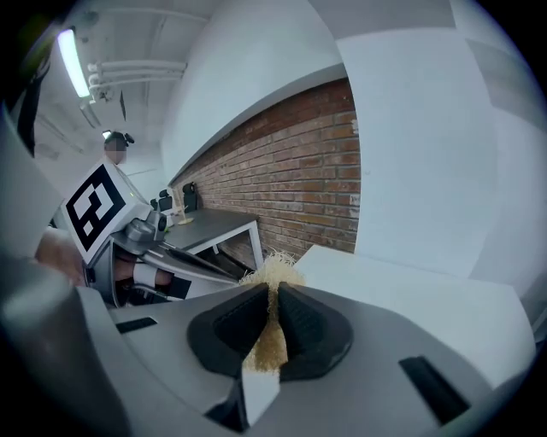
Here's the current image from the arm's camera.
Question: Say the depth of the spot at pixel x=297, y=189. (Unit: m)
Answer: 0.683 m

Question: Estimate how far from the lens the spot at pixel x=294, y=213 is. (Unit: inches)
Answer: 29.3 in

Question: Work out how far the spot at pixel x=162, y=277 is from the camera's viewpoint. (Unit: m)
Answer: 0.082 m

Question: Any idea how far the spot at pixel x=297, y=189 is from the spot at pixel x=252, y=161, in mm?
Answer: 391 mm

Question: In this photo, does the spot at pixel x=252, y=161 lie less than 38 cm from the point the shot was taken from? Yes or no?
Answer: no

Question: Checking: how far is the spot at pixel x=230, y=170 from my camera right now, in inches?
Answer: 40.7 in

